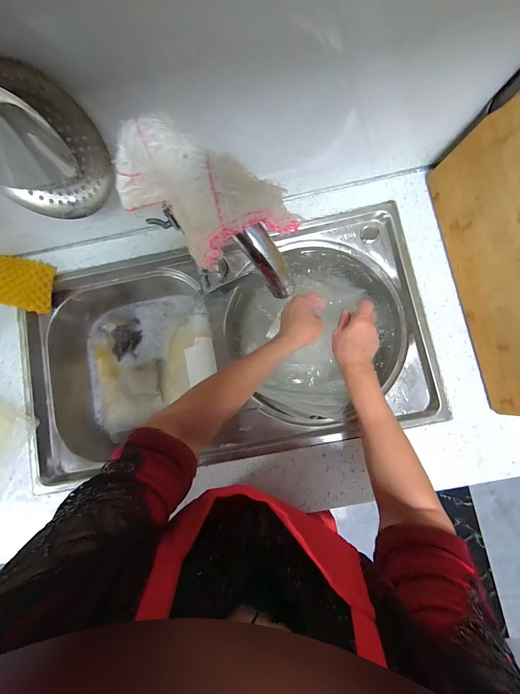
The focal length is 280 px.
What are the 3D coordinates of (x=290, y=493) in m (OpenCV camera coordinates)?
(0.052, 0.254, 0.490)

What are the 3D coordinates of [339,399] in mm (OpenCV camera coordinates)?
(149, 98, 528)

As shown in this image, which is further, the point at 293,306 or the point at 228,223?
the point at 293,306

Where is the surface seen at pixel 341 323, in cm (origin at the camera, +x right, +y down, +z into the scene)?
(14.1, -4.0, 48.7)

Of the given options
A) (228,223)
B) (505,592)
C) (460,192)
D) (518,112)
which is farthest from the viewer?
(505,592)

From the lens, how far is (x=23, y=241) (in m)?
0.517

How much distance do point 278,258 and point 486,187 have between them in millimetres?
415

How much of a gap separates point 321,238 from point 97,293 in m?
0.528

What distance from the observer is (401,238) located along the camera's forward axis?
1.717 feet

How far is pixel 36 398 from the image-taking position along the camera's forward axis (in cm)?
52.5

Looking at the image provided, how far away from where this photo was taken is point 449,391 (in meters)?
0.493

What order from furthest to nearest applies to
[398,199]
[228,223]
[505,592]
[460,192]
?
1. [505,592]
2. [398,199]
3. [460,192]
4. [228,223]

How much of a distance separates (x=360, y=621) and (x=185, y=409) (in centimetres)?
26.5

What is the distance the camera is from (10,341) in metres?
0.531

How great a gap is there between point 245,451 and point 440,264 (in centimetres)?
48.8

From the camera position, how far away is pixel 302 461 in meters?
0.495

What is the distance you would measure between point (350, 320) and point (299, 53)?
511 mm

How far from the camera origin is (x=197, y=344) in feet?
2.147

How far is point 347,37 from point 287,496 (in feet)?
2.687

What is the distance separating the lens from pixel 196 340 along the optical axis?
655 mm

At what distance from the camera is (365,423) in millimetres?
409

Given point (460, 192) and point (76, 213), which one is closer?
point (76, 213)

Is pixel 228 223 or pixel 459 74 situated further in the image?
pixel 459 74
